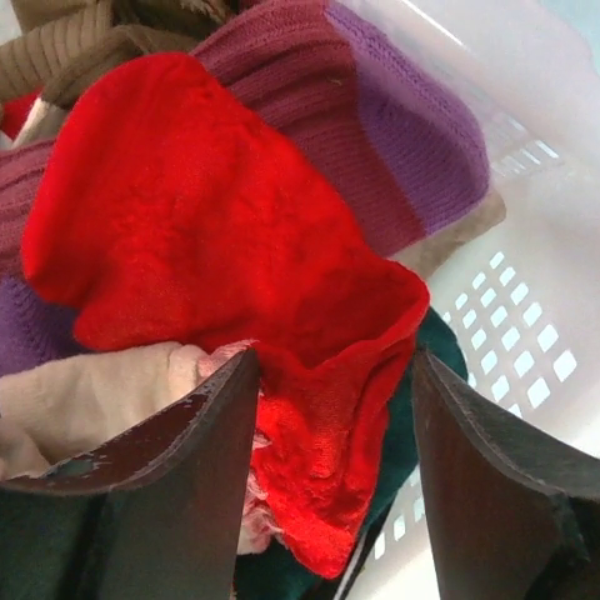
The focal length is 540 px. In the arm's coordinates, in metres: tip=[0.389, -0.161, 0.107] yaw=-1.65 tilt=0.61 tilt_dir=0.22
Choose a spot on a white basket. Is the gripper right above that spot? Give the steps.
White basket: pixel (583, 296)
Going straight down, the gripper lands at: (333, 361)
Offset right in the image ≈ 0.066 m
Offset up in the image ≈ 0.018 m
Image right, in the arm's axes = (cos(yaw), sin(yaw)) = (cos(-1.65), sin(-1.65)) = (-0.079, -0.997)
Image up, in the arm's axes = (-sin(yaw), cos(yaw)) = (0.997, -0.079)
Move = offset right * image right + offset up * image up = 0.066 * (-0.079, -0.997) + 0.018 * (0.997, -0.079) = (0.013, -0.067) m
Target = tip + move = (0.389, -0.161) + (0.013, -0.067) = (0.402, -0.228) m
Length of the move = sqrt(0.013^2 + (-0.067)^2) = 0.068 m
Lined up (within 0.02 m)? 0.068 >= 0.02, so no
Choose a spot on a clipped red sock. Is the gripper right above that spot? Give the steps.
Clipped red sock: pixel (193, 238)
Going straight down, the gripper lands at: (333, 361)
Offset right in the image ≈ -0.036 m
Offset up in the image ≈ 0.034 m
Image right, in the arm's axes = (cos(yaw), sin(yaw)) = (cos(-1.65), sin(-1.65)) = (-0.079, -0.997)
Image up, in the arm's axes = (-sin(yaw), cos(yaw)) = (0.997, -0.079)
Move = offset right * image right + offset up * image up = -0.036 * (-0.079, -0.997) + 0.034 * (0.997, -0.079) = (0.037, 0.033) m
Target = tip + move = (0.389, -0.161) + (0.037, 0.033) = (0.426, -0.128) m
Length of the move = sqrt(0.037^2 + 0.033^2) = 0.050 m
Lined up (within 0.02 m)? 0.050 >= 0.02, so no
